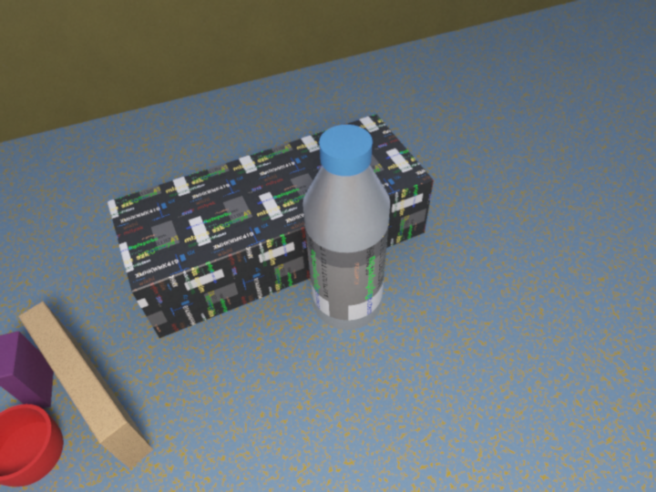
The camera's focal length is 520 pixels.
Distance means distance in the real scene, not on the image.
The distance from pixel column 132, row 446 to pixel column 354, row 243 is 0.193 m.
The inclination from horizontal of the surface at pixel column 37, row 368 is 90 degrees.
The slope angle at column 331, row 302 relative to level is 90 degrees.
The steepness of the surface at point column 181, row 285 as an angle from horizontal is 90 degrees.
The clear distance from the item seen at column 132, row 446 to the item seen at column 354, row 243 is 0.152 m.
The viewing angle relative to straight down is 39 degrees.
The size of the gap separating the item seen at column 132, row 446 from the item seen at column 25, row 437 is 0.020 m.
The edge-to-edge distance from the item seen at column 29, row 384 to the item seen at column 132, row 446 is 0.004 m.
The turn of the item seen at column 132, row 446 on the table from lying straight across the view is 47 degrees.
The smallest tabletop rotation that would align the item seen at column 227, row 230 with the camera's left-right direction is 25 degrees.
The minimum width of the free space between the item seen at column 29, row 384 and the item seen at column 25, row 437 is 0.006 m.
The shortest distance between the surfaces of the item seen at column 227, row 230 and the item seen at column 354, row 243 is 0.004 m.
